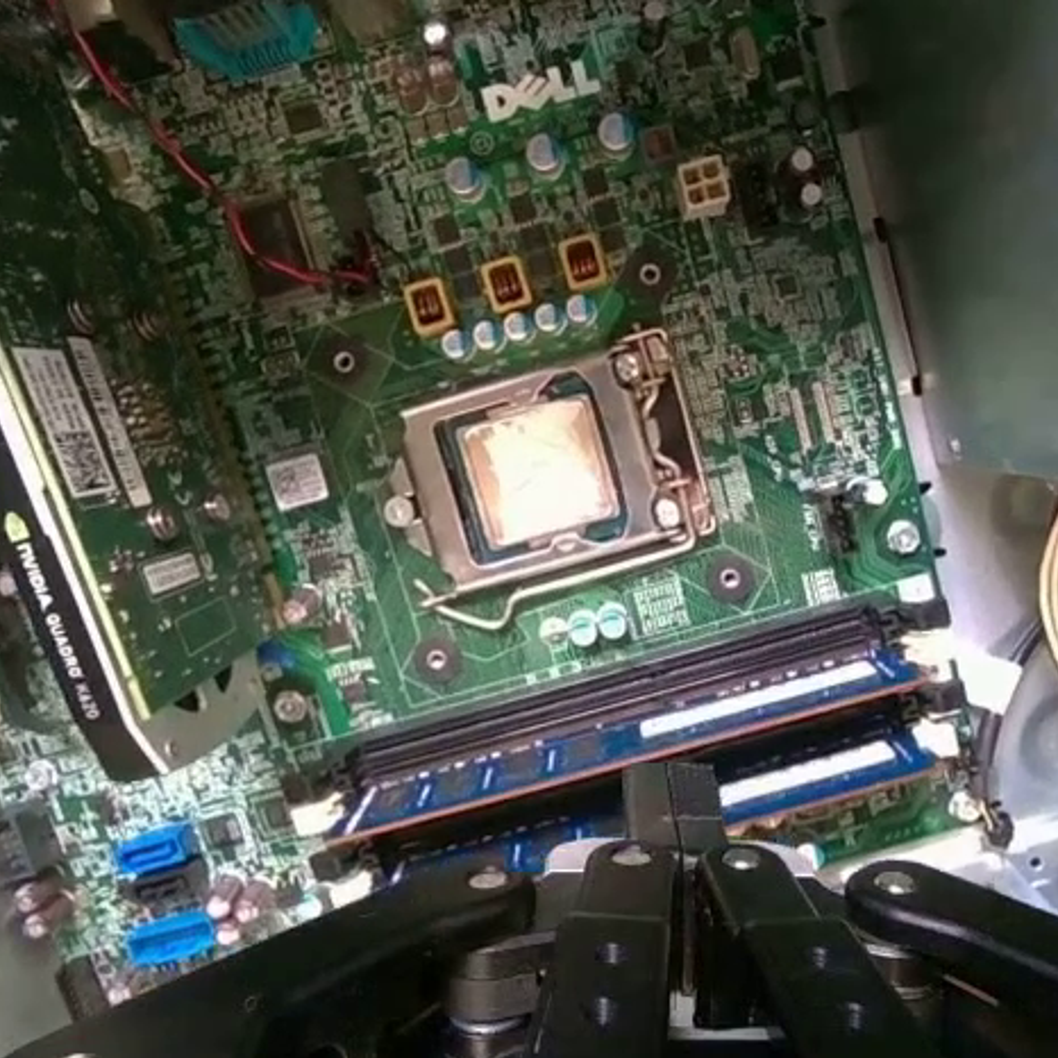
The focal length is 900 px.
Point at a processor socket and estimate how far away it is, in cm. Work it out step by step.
Pixel: (541, 482)
Endpoints: (406, 533), (693, 439)
Size in pixels = √((693 − 406)² + (533 − 439)²) = 302 px
Physical size ≈ 7.2 cm
Depth = focal length × physical size ÷ size in pixels = 900 × 7.2 ÷ 302 = 21.5 cm
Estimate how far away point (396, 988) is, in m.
0.099
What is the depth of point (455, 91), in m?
0.203
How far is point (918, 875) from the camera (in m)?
0.113
